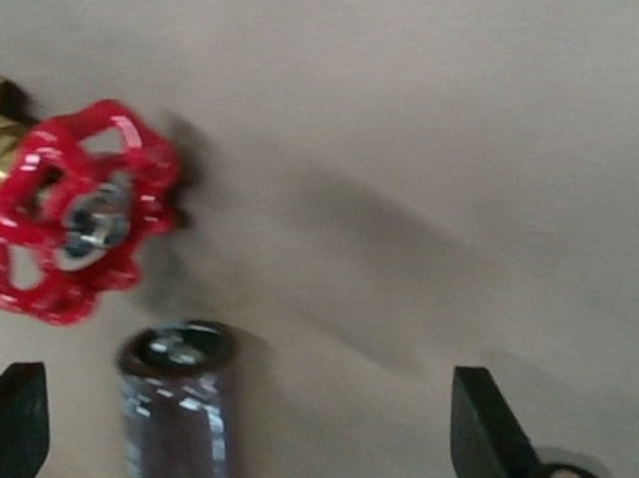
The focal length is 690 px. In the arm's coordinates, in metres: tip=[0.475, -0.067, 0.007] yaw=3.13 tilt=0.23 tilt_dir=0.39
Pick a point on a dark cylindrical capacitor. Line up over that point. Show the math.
Dark cylindrical capacitor: at (184, 438)
Where the gripper would land: (265, 370)
Gap right in the picture ≈ -0.014 m
Gap up in the picture ≈ -0.006 m
Picture right, in the arm's axes = (cos(yaw), sin(yaw)) = (cos(3.13), sin(3.13)) = (-1.000, 0.012)
Picture up, in the arm's axes = (-sin(yaw), cos(yaw)) = (-0.012, -1.000)
Move = gap right * picture right + gap up * picture up = -0.014 * (-1.000, 0.012) + (-0.006) * (-0.012, -1.000) = (0.014, 0.006) m
Target = tip + move = (0.475, -0.067) + (0.014, 0.006) = (0.489, -0.061) m
Distance to move = sqrt(0.014^2 + 0.006^2) = 0.015 m
Lined up already (within 0.02 m)? 0.015 < 0.02, so yes
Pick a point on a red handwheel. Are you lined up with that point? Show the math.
Red handwheel: at (75, 211)
Where the gripper would land: (265, 370)
Gap right in the picture ≈ -0.029 m
Gap up in the picture ≈ 0.053 m
Picture right, in the arm's axes = (cos(yaw), sin(yaw)) = (cos(3.13), sin(3.13)) = (-1.000, 0.012)
Picture up, in the arm's axes = (-sin(yaw), cos(yaw)) = (-0.012, -1.000)
Move = gap right * picture right + gap up * picture up = -0.029 * (-1.000, 0.012) + 0.053 * (-0.012, -1.000) = (0.028, -0.053) m
Target = tip + move = (0.475, -0.067) + (0.028, -0.053) = (0.503, -0.120) m
Distance to move = sqrt(0.028^2 + (-0.053)^2) = 0.060 m
Lined up (within 0.02 m)? 0.060 >= 0.02, so no
